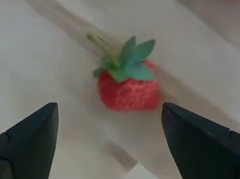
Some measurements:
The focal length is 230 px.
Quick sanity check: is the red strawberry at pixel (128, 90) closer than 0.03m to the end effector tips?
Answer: Yes
